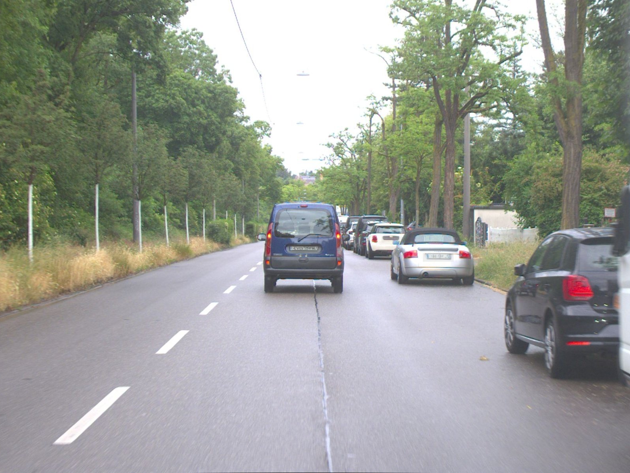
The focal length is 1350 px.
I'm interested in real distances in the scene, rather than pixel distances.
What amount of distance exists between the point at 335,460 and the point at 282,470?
18.4 inches

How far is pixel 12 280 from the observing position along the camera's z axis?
2277 cm

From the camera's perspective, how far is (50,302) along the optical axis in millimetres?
24699

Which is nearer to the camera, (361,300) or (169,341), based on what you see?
(169,341)

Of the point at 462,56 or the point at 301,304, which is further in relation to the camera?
the point at 462,56

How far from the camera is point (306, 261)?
26.4m

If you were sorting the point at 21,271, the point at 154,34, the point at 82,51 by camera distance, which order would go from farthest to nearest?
the point at 82,51
the point at 154,34
the point at 21,271

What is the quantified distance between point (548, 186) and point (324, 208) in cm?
2491

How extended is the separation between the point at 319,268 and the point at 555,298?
545 inches

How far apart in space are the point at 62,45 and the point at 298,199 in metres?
41.7

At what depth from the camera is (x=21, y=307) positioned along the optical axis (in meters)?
22.7

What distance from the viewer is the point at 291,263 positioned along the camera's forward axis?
26.3 meters

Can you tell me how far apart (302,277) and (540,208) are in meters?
30.1

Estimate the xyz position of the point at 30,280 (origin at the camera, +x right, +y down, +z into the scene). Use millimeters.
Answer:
(-5141, 786, 24357)

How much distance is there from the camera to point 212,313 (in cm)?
2080

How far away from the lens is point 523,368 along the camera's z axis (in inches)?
545

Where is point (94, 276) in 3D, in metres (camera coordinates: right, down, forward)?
(-4.97, 0.88, 30.30)

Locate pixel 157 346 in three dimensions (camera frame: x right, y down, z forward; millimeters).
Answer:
(-1843, 1272, 15752)

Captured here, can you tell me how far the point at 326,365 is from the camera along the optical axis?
1421cm

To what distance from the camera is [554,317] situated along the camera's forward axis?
13188mm

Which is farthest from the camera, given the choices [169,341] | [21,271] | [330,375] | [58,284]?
[58,284]

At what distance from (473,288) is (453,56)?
21834mm

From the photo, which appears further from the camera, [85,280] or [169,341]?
[85,280]
